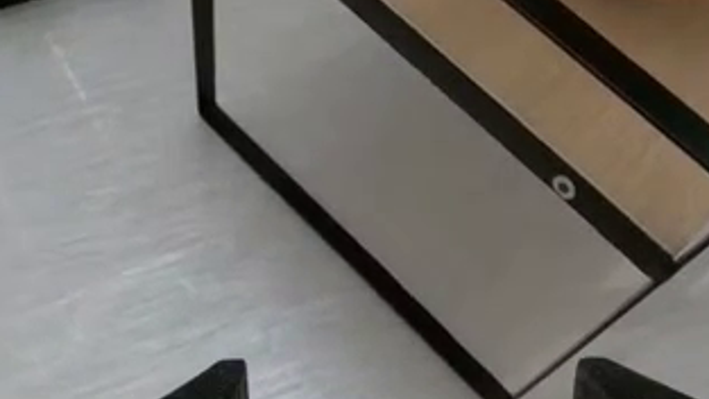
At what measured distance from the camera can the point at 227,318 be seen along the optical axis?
316 millimetres

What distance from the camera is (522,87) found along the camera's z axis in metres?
0.21

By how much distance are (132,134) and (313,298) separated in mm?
120

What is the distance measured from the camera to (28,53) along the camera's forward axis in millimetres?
372

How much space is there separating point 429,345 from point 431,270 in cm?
3.6

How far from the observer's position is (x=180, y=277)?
32.2 cm

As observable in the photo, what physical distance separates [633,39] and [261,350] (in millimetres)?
187

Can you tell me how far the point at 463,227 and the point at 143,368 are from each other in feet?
0.53

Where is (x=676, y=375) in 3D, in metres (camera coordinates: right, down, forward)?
(0.150, 0.082, 0.337)

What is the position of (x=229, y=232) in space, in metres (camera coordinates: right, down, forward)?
(-0.057, 0.016, 0.338)

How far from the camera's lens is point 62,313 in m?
0.30

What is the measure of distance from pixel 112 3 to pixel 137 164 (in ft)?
0.34

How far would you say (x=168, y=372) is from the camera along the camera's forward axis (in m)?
0.30

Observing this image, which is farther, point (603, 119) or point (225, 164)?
point (225, 164)

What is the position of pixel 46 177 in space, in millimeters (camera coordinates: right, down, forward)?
(-142, -10, 338)

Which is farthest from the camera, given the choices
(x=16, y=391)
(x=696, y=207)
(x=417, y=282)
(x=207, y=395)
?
(x=417, y=282)

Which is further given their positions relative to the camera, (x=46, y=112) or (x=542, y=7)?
(x=46, y=112)

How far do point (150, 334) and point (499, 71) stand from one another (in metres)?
0.18

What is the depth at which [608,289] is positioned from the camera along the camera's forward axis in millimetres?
224

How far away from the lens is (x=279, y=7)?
41.0cm

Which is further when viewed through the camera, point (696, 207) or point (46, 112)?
point (46, 112)

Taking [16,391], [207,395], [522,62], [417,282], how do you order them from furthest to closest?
[417,282] → [16,391] → [522,62] → [207,395]

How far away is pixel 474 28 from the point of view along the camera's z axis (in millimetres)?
216
